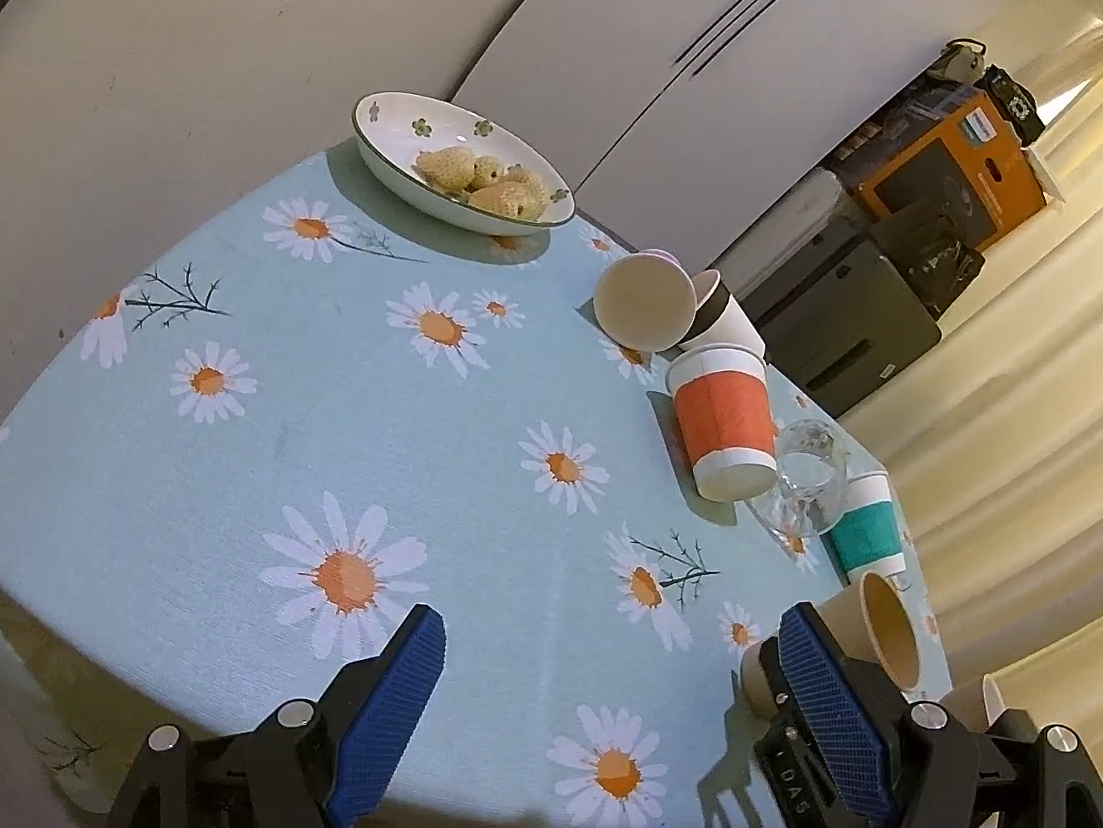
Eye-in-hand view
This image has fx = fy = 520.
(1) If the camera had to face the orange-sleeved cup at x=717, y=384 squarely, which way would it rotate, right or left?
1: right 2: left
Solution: 1
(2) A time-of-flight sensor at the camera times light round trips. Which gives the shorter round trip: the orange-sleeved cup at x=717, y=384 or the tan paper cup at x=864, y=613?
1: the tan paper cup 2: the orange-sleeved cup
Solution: 1
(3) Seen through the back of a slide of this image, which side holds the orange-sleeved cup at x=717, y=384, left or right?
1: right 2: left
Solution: 2
